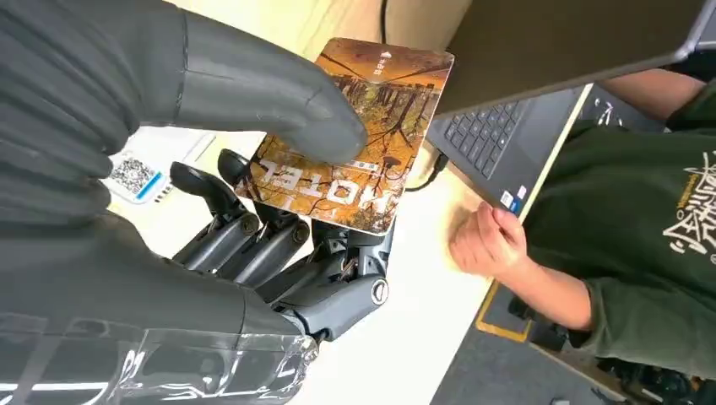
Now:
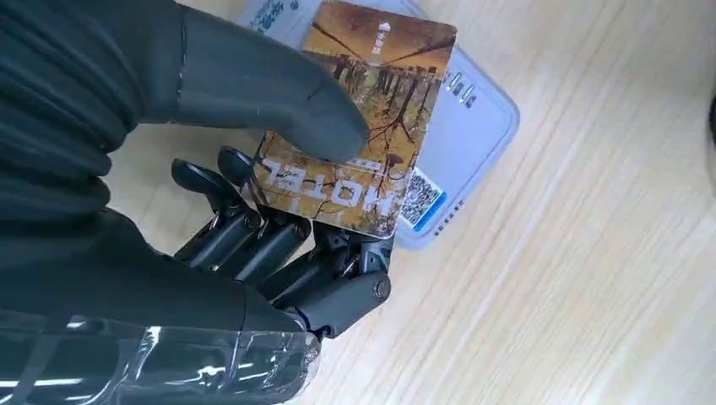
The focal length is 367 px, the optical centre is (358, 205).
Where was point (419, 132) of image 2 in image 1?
moved
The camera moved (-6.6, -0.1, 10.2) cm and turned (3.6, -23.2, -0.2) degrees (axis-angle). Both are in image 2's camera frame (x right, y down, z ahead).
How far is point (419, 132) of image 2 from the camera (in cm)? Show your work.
Same point in image 1: it moved, so can't triangulate
Depth by eye ~ 12.8 cm
